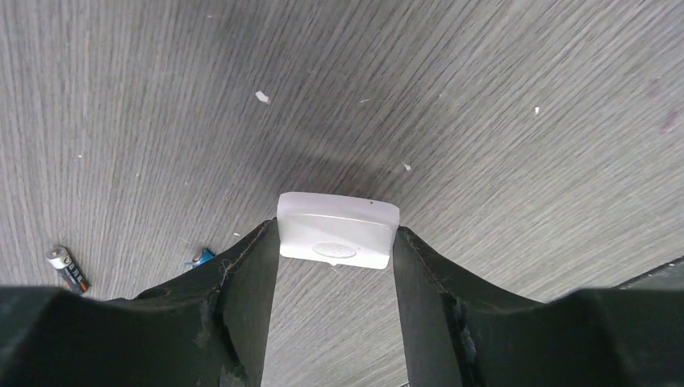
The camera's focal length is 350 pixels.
How far forward along the tool axis does the dark battery seen at (60, 260) sit relative to the gripper's fingertips? Answer in mm.
=> 16 millimeters
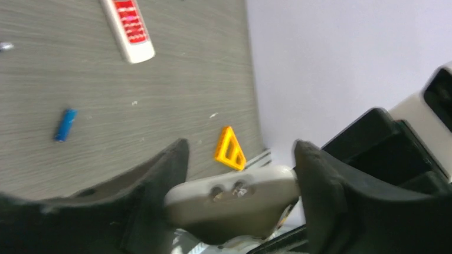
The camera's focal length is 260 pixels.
How far forward along the tool axis does the blue battery sit relative to the gripper's fingertips? Answer in mm.
=> 121 millimeters
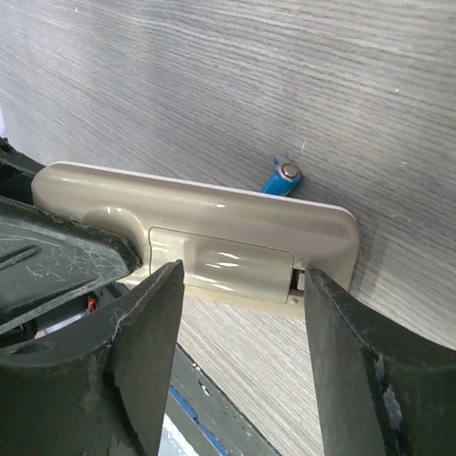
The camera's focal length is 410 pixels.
How far forward along the tool axis does the blue battery sit relative to the gripper's fingertips? Answer in mm.
=> 41 millimeters
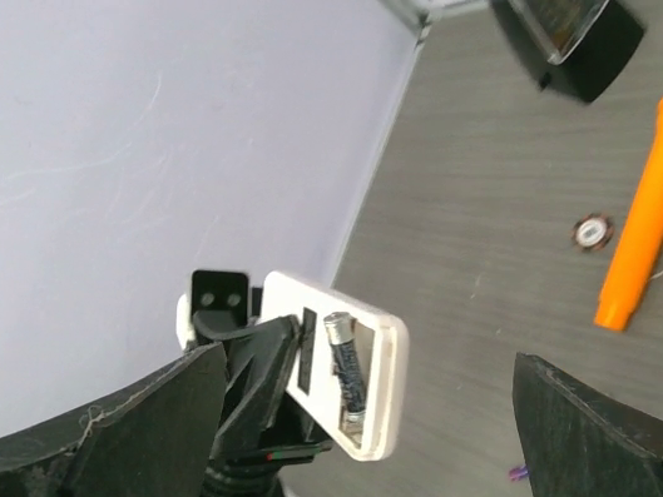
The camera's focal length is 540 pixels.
How far forward along the tool axis does the small round disc seen at (594, 230) sit relative to the gripper's fingertips? Answer in mm.
=> 305 millimeters
